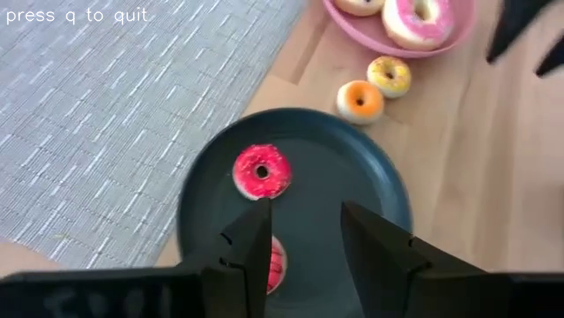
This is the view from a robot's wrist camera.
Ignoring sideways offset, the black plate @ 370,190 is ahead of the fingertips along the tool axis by 16.3 centimeters.
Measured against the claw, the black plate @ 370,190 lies right.
